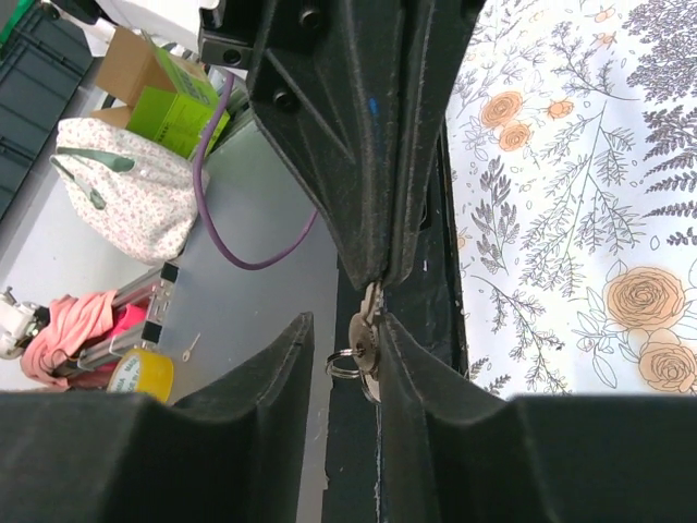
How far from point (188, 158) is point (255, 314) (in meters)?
0.470

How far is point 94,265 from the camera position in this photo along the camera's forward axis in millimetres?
1996

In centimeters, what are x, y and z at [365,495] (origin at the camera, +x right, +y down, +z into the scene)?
(1.2, 16.8, 31.3)

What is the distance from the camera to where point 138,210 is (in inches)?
28.08

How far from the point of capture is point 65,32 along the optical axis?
2.098 m

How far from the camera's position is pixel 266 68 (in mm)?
136

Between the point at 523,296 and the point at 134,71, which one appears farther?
the point at 134,71

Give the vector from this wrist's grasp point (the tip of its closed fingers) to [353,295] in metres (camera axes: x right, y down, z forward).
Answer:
(0.006, 0.009, 0.263)

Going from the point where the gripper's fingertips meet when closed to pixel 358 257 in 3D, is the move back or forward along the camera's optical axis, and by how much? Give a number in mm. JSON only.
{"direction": "back", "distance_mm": 23}

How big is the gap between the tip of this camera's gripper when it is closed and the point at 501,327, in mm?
186

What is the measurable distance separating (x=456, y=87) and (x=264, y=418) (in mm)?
447

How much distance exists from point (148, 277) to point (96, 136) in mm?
243

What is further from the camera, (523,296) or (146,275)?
(146,275)

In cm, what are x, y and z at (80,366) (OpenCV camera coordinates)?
(-51.6, 19.3, 81.4)

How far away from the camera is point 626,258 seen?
263mm

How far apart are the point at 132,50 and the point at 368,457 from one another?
848 millimetres

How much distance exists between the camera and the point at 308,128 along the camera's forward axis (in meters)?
0.142

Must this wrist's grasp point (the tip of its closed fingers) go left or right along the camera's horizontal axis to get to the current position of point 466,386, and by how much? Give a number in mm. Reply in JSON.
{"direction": "right", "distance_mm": 25}

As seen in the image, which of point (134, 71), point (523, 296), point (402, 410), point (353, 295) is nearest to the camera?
point (402, 410)

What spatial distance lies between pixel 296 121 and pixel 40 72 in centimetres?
252.0

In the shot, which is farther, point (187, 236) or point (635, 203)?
point (187, 236)

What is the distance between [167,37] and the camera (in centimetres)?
38.5

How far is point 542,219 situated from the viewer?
1.025ft

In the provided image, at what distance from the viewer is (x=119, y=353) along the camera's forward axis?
0.723m

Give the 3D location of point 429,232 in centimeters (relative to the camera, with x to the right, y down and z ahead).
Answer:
(7.2, -3.0, 38.4)

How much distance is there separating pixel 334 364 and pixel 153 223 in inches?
19.36

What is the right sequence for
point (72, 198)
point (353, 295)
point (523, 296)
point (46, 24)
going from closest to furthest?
point (523, 296) < point (353, 295) < point (72, 198) < point (46, 24)
